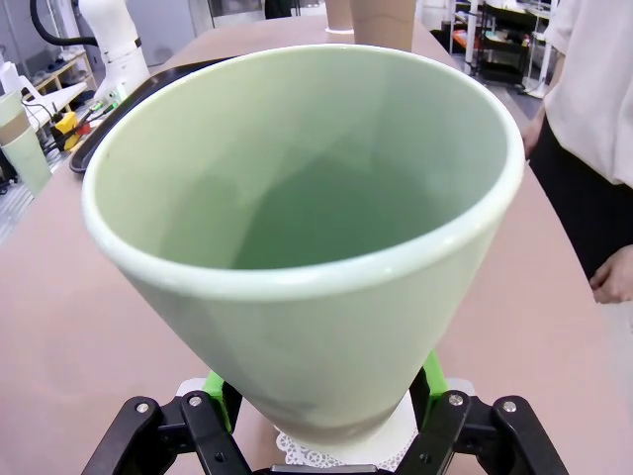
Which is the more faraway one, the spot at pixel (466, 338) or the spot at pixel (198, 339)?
The spot at pixel (466, 338).

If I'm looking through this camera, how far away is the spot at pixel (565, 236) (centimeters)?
About 25.0 cm.

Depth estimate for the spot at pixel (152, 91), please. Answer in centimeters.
About 53.7 cm.

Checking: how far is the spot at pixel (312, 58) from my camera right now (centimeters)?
About 9.7 cm.

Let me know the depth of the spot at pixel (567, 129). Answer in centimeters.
About 43.5 cm.

